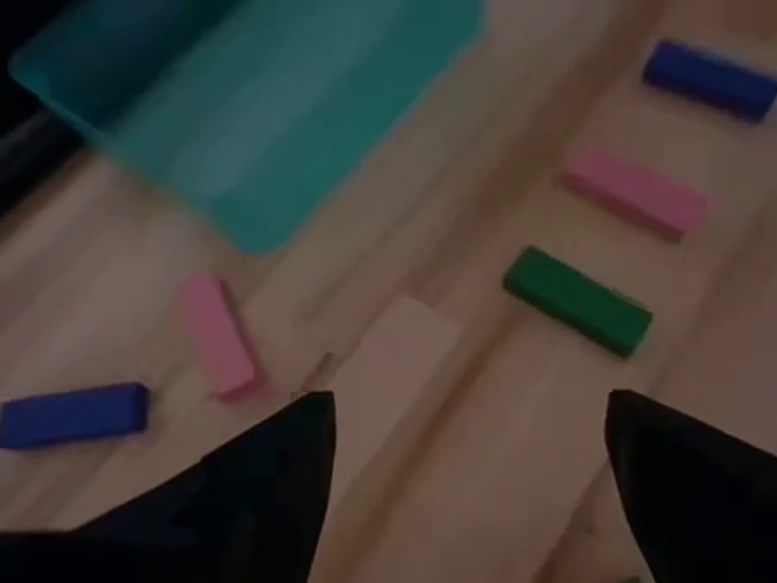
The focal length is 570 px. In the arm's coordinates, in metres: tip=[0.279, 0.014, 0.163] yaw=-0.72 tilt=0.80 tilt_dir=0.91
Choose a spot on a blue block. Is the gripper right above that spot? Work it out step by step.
Blue block: pixel (686, 70)
Where the gripper would land: (466, 520)
Offset right in the picture ≈ 0.141 m
Offset up in the picture ≈ 0.250 m
Picture right, in the arm's axes = (cos(yaw), sin(yaw)) = (cos(-0.72), sin(-0.72)) = (0.752, -0.659)
Picture up, in the arm's axes = (-sin(yaw), cos(yaw)) = (0.659, 0.752)
Move = offset right × picture right + offset up × picture up = 0.141 × (0.752, -0.659) + 0.250 × (0.659, 0.752) = (0.271, 0.095) m
New position = tip + move = (0.279, 0.014) + (0.271, 0.095) = (0.550, 0.109) m
Length of the move = √(0.271² + 0.095²) = 0.287 m
Lined up (within 0.02 m)? 0.287 ≥ 0.02, so no
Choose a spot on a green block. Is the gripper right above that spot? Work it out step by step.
Green block: pixel (543, 280)
Where the gripper would land: (466, 520)
Offset right in the picture ≈ 0.044 m
Offset up in the picture ≈ 0.114 m
Picture right, in the arm's axes = (cos(yaw), sin(yaw)) = (cos(-0.72), sin(-0.72)) = (0.752, -0.659)
Picture up, in the arm's axes = (-sin(yaw), cos(yaw)) = (0.659, 0.752)
Move = offset right × picture right + offset up × picture up = 0.044 × (0.752, -0.659) + 0.114 × (0.659, 0.752) = (0.108, 0.057) m
New position = tip + move = (0.279, 0.014) + (0.108, 0.057) = (0.387, 0.071) m
Length of the move = √(0.108² + 0.057²) = 0.122 m
Lined up (within 0.02 m)? 0.122 ≥ 0.02, so no
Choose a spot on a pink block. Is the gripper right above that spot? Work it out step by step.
Pink block: pixel (655, 202)
Where the gripper would land: (466, 520)
Offset right in the picture ≈ 0.110 m
Offset up in the picture ≈ 0.164 m
Picture right, in the arm's axes = (cos(yaw), sin(yaw)) = (cos(-0.72), sin(-0.72)) = (0.752, -0.659)
Picture up, in the arm's axes = (-sin(yaw), cos(yaw)) = (0.659, 0.752)
Move = offset right × picture right + offset up × picture up = 0.110 × (0.752, -0.659) + 0.164 × (0.659, 0.752) = (0.191, 0.051) m
New position = tip + move = (0.279, 0.014) + (0.191, 0.051) = (0.470, 0.065) m
Length of the move = √(0.191² + 0.051²) = 0.198 m
Lined up (within 0.02 m)? 0.198 ≥ 0.02, so no
